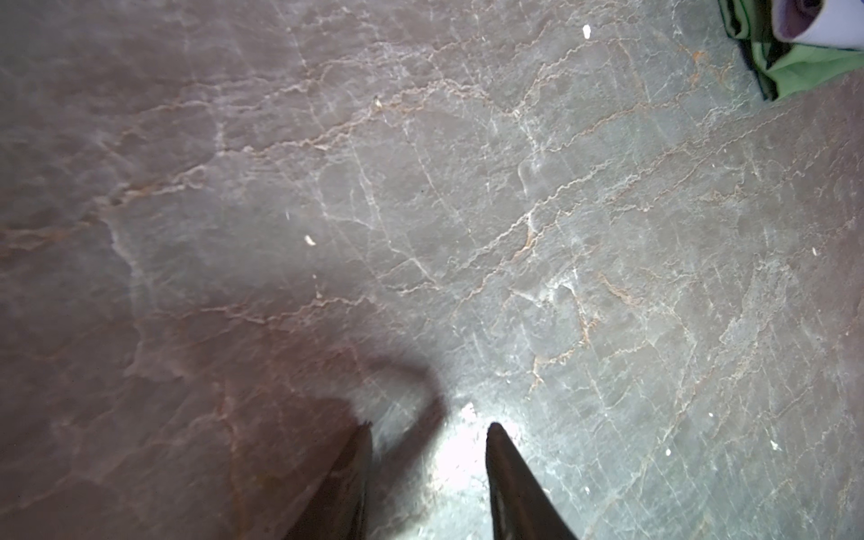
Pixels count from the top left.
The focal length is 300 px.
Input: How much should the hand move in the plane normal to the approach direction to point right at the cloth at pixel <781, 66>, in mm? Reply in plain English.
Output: The gripper is lined up with the cloth at pixel <781, 66> once it moves 237 millimeters to the right and 109 millimeters up.
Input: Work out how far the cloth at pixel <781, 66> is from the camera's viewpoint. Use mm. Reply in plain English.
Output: The camera is separated from the cloth at pixel <781, 66> by 204 millimeters.
